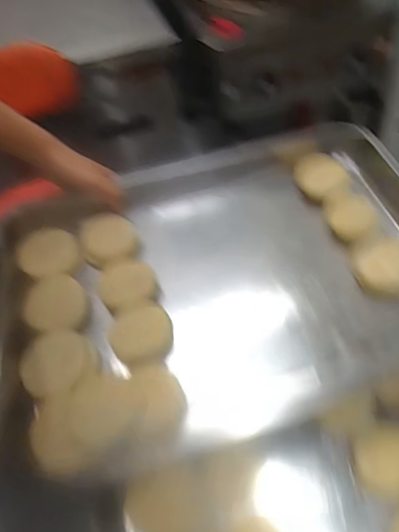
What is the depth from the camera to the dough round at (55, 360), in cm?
41.0
